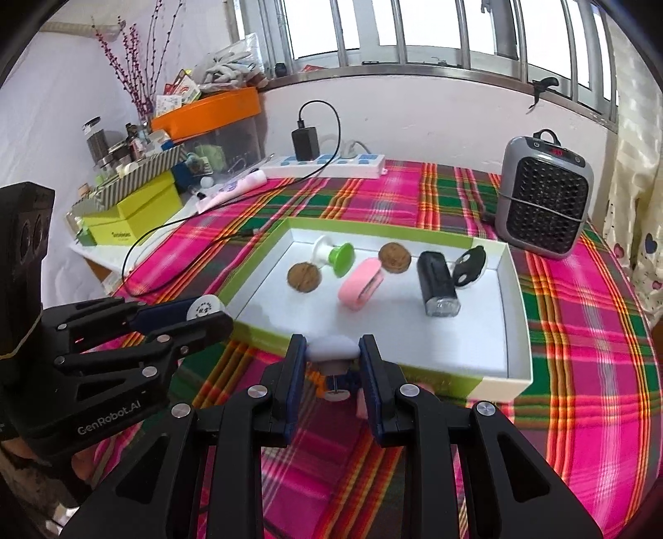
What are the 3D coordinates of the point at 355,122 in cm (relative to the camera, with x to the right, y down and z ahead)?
(6.0, -36.4, 51.5)

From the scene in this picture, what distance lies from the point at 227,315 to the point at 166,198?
17.15 inches

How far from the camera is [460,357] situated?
0.167 meters

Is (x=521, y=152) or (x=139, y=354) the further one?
(x=521, y=152)

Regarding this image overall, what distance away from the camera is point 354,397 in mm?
160

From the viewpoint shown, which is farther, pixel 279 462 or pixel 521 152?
pixel 521 152

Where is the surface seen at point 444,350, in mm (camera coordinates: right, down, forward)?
(86, 55, 174)

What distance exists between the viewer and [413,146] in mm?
505

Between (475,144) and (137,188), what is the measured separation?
0.689 metres

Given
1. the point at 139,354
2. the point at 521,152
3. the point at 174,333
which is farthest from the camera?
the point at 521,152

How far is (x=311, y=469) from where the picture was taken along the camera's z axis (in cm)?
12.6

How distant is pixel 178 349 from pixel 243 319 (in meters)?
0.113

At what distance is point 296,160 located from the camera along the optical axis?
48.4cm

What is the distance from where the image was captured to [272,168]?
477 mm

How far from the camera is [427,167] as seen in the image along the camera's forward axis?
1.476 ft

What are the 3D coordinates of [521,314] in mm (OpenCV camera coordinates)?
(142, 27, 149)

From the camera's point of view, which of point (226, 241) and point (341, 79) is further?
point (341, 79)

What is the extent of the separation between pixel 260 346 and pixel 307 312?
52 millimetres

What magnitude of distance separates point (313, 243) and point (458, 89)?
462 millimetres

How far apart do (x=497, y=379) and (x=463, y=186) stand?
36.1cm

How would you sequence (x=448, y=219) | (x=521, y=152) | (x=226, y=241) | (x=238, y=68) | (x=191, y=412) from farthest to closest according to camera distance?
(x=238, y=68) > (x=226, y=241) > (x=448, y=219) > (x=521, y=152) > (x=191, y=412)

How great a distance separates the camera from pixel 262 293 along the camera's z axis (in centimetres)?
24.3

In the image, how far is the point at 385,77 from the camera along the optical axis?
416mm
